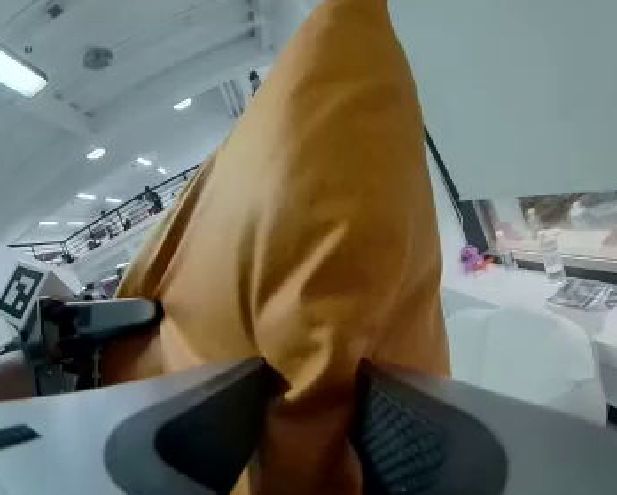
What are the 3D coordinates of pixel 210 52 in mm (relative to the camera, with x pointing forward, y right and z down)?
(2179, -979, -1905)

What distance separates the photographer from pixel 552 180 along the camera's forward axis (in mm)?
738

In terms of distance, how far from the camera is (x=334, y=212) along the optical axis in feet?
0.33

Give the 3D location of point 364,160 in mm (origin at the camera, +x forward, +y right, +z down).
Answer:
(99, 22, -34)

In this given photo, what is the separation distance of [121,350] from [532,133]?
3.891 feet

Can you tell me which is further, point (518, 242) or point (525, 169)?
point (518, 242)

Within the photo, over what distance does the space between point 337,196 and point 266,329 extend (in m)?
0.06

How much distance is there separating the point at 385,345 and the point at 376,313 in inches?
0.63

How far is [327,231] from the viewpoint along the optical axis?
0.10m

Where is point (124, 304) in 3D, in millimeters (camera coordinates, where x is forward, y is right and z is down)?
(208, -160, 51)

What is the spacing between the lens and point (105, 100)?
6.531 ft

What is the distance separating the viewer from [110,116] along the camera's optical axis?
2101mm

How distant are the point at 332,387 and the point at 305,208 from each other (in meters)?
0.07

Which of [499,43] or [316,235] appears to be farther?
[499,43]

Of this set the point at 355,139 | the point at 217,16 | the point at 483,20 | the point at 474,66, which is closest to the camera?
the point at 355,139

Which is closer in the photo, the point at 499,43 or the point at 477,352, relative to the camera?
the point at 499,43

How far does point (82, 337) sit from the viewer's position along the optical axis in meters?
0.19

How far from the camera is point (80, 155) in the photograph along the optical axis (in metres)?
2.15

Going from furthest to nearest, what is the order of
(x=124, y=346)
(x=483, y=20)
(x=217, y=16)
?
(x=217, y=16)
(x=483, y=20)
(x=124, y=346)

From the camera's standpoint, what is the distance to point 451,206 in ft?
4.65

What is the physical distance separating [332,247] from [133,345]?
0.726ft

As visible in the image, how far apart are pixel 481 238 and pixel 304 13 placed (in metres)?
1.74

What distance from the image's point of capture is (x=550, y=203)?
1011 mm
